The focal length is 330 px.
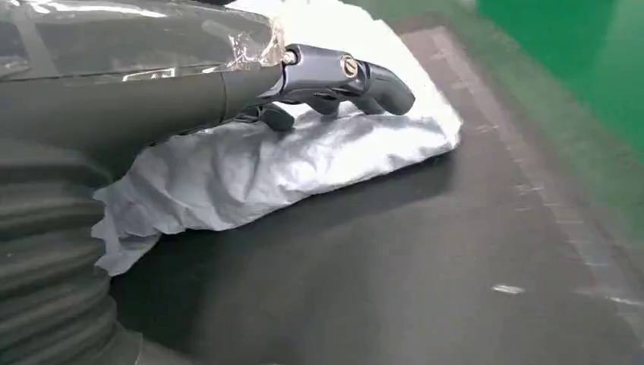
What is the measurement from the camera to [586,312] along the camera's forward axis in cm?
13.5

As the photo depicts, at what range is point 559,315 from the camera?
0.450 ft

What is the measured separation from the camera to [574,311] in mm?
137

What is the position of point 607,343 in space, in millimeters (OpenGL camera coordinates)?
(111, -62, -126)

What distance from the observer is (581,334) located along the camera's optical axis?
130 millimetres

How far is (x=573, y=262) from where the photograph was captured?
151 mm

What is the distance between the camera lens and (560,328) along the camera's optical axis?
0.437 feet

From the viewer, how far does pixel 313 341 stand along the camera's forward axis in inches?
6.17

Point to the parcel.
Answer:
(304,160)

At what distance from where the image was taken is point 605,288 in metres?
0.140
